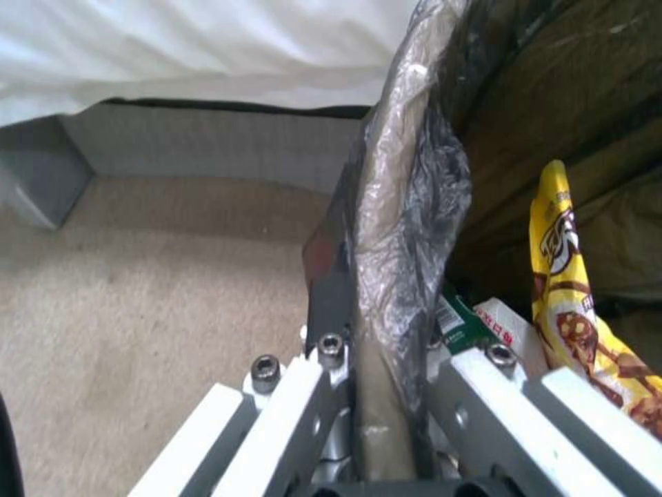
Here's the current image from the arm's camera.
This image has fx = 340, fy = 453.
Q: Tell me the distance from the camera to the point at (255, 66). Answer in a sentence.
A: The camera's distance to the point at (255, 66) comes out to 36.3 centimetres.
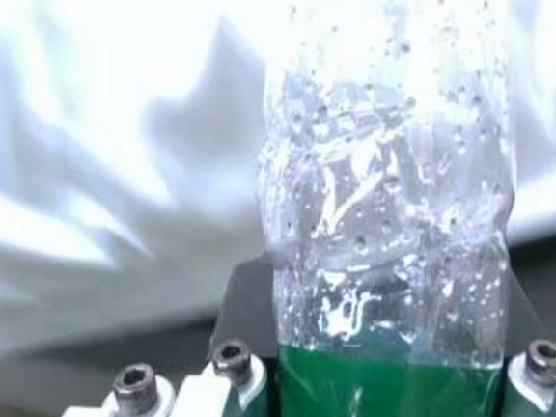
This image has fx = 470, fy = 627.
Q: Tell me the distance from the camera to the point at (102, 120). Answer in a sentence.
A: The camera's distance to the point at (102, 120) comes out to 23.9 centimetres.
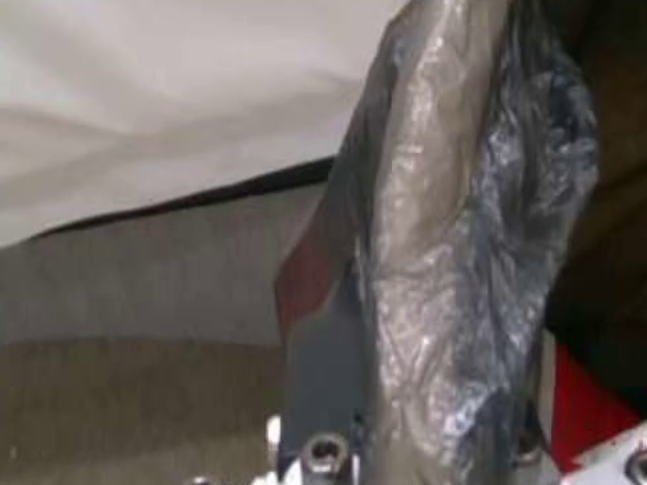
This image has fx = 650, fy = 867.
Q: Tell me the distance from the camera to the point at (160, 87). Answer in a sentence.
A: The camera's distance to the point at (160, 87) comes out to 31.2 centimetres.
